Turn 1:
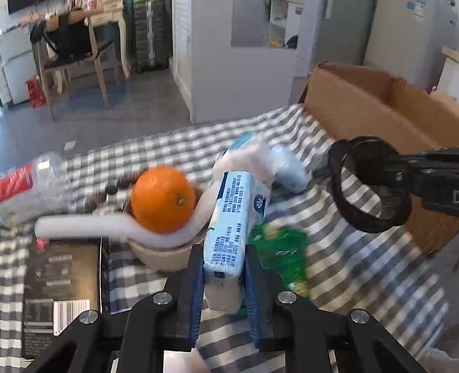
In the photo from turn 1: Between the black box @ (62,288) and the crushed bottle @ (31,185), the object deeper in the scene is the crushed bottle.
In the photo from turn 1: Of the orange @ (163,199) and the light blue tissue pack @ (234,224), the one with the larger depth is the orange.
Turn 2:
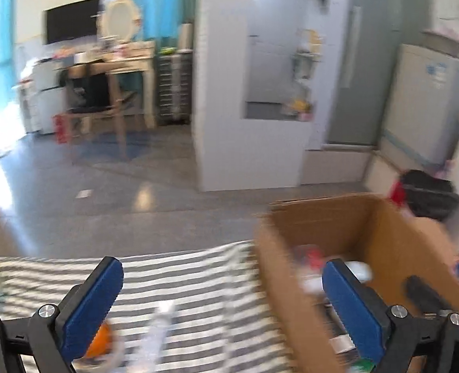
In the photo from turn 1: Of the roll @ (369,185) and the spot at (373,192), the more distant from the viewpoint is the spot at (373,192).
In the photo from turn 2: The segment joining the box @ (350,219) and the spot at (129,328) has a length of 15.5 in.
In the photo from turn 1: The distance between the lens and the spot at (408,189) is 4.1 in.
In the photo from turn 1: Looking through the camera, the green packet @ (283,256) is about 7.0 in away.
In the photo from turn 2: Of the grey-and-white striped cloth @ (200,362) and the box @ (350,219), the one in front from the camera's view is the grey-and-white striped cloth.
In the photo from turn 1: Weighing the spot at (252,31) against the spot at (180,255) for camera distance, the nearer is the spot at (180,255).
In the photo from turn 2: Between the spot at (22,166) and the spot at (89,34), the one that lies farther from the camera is the spot at (89,34).
